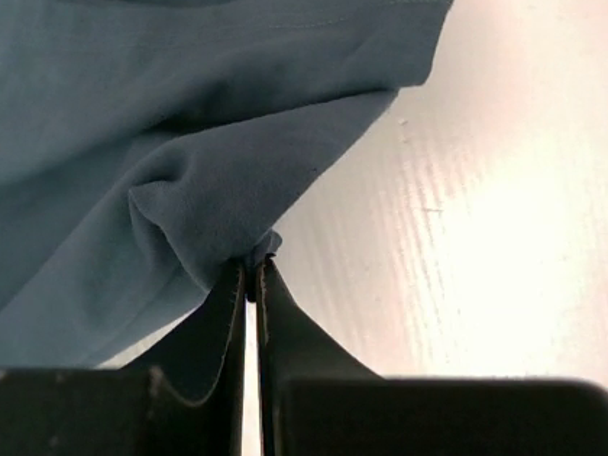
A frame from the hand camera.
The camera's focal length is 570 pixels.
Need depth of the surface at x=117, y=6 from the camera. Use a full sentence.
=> From where the picture was taken, the surface at x=117, y=6 is about 23.5 cm away.
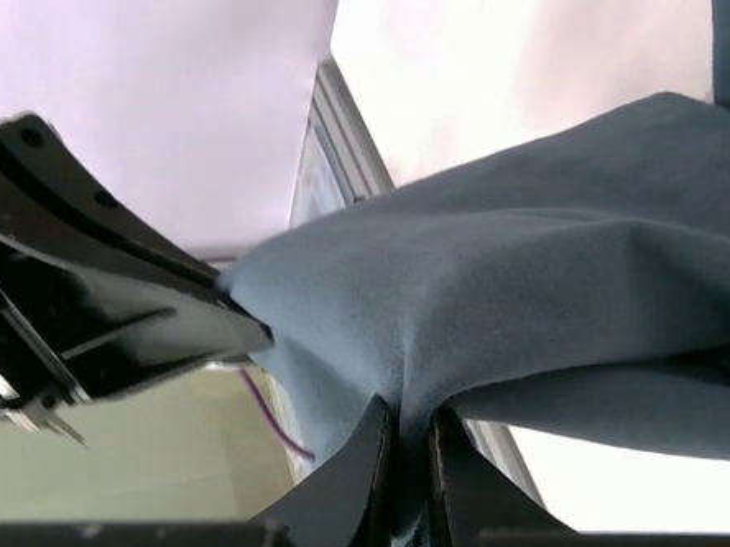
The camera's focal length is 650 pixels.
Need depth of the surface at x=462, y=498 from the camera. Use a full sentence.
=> From where the picture was taken, the surface at x=462, y=498 is about 8.1 cm away.
